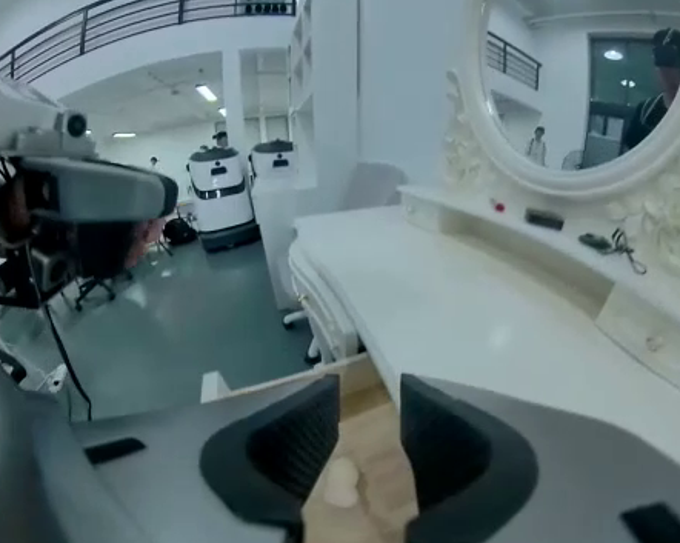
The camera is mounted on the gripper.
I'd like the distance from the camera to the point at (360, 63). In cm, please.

I'd say 94.9 cm.

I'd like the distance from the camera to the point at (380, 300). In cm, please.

I'd say 33.0 cm.

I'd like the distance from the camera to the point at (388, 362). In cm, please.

I'd say 23.2 cm.

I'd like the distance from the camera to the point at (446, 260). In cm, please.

I'd say 41.9 cm.

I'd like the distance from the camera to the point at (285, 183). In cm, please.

I'd say 141.6 cm.

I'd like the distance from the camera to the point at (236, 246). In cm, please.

I'd say 256.3 cm.

